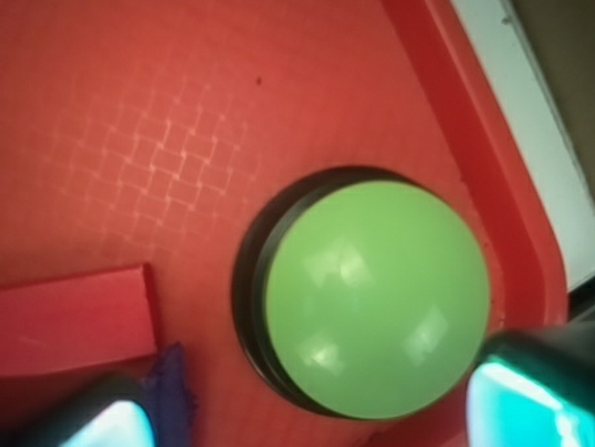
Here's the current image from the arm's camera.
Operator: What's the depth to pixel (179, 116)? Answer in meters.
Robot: Roughly 0.15 m from the viewpoint.
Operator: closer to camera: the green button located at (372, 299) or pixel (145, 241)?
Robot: It's the green button located at (372, 299).
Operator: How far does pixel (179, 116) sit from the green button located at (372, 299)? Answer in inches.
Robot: It's about 3 in.
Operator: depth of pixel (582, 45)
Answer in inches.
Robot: Roughly 6 in.
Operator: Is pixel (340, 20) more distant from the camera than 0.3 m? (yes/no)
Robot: No
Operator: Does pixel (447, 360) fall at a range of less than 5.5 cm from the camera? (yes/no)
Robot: No
